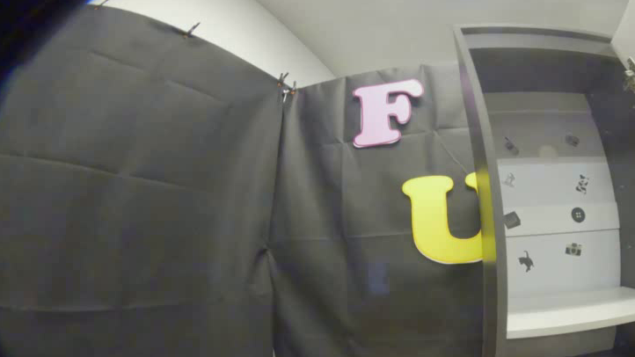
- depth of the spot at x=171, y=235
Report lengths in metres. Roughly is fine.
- about 0.76 m
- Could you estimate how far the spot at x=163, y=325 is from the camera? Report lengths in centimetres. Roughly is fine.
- about 61 cm
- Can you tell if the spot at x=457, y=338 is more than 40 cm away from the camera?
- yes
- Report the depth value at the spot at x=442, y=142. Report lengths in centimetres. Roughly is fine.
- about 93 cm
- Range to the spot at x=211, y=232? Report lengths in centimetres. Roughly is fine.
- about 89 cm
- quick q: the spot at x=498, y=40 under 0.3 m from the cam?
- no
